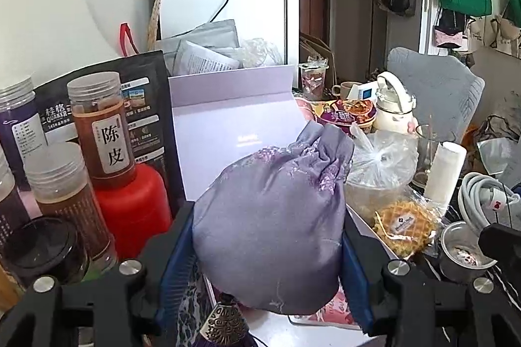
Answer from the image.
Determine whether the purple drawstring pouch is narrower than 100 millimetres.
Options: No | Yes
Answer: Yes
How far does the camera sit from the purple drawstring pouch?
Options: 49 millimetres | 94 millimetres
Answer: 94 millimetres
